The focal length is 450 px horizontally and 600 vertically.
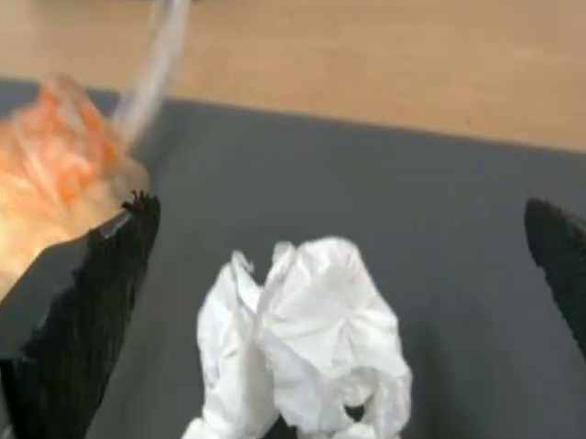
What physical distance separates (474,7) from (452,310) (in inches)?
10.10

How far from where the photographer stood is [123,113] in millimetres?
275

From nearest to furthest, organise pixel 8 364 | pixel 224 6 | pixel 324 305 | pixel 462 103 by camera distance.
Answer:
pixel 8 364 < pixel 324 305 < pixel 462 103 < pixel 224 6

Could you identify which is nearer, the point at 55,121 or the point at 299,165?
the point at 55,121

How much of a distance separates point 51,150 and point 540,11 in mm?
366

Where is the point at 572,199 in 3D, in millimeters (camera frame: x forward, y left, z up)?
(216, -140, 7)

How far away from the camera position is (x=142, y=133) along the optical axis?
0.27 metres

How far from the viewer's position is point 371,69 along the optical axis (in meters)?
0.31

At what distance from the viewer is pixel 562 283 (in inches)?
4.31

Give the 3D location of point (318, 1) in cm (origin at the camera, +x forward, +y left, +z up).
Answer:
(39.1, -2.2, 14.5)

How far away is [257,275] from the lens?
202mm

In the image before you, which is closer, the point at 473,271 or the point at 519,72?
the point at 473,271

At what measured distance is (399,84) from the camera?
0.30 m

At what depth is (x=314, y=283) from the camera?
0.13 metres

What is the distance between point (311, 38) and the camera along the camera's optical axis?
346 mm

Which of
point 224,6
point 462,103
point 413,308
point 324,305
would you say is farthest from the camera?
point 224,6

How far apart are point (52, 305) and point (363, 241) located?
0.15 m

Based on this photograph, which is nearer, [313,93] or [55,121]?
[55,121]

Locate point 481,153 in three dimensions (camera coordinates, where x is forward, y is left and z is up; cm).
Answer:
(24.6, -10.6, 2.8)

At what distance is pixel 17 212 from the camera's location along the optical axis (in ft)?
0.53

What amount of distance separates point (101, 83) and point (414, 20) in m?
0.24

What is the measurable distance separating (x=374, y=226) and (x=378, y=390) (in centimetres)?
9.8
